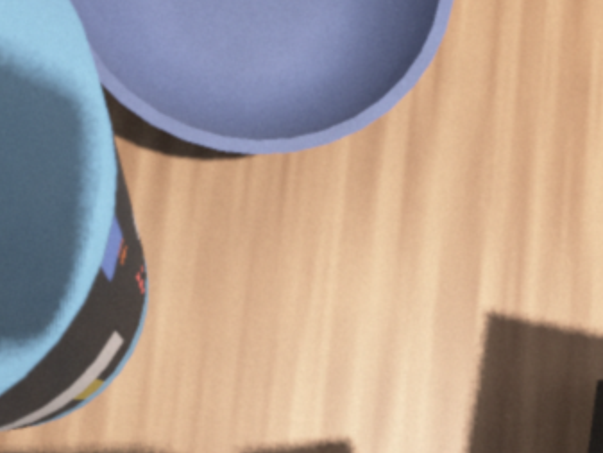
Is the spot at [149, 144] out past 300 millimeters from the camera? Nope
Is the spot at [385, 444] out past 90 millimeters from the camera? Yep
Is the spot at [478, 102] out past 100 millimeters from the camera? Yep
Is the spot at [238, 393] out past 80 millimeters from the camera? Yep
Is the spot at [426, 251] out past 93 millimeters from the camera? Yep
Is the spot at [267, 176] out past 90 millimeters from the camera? Yep
